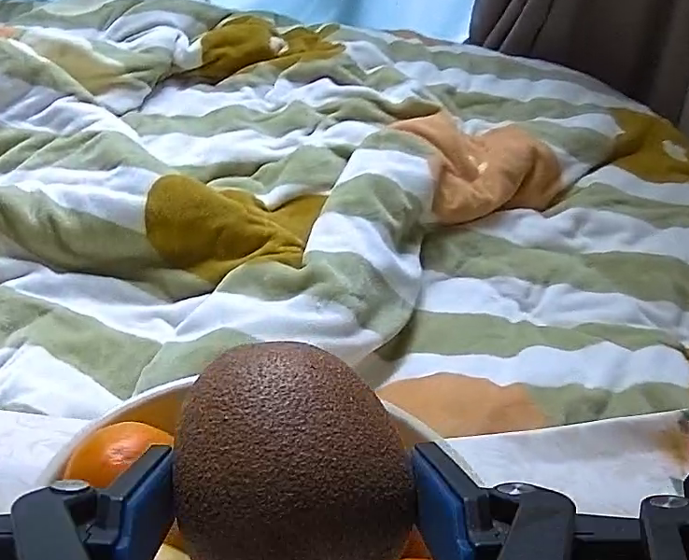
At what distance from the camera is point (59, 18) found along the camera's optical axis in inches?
39.33

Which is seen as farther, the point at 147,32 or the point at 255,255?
the point at 147,32

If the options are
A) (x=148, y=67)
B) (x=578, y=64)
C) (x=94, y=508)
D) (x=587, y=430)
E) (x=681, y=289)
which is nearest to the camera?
(x=94, y=508)

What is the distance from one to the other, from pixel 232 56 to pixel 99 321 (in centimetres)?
53.9

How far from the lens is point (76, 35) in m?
0.909

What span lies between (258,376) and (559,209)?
0.762 meters

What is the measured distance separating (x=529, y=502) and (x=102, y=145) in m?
0.715

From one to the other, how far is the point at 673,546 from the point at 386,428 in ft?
0.216

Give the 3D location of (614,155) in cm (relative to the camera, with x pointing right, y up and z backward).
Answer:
(39.5, 18.2, -95.3)

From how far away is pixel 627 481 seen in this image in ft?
1.098

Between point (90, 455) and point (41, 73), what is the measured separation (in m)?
0.699

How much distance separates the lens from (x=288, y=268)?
0.592 m

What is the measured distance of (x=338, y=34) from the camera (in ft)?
3.589

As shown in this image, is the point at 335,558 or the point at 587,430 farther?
the point at 587,430

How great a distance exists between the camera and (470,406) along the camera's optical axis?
1.745 feet

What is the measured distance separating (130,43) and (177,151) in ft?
0.879

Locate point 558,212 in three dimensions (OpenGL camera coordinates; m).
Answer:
(0.265, 0.084, -0.831)

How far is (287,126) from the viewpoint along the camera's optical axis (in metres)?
0.881

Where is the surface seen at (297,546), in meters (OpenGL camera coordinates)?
(-0.008, -0.048, -0.119)

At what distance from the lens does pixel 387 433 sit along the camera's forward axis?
0.448 feet

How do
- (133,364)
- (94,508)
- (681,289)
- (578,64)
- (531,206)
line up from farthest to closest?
(578,64) → (531,206) → (681,289) → (133,364) → (94,508)

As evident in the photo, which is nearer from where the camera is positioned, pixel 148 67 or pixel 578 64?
pixel 148 67

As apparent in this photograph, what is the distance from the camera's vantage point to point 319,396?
0.134 metres
